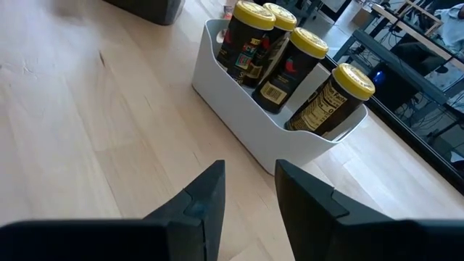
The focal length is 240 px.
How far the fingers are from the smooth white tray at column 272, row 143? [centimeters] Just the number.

13.9

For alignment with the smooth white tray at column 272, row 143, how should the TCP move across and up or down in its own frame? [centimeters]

3.2 to the right, 4.3 down

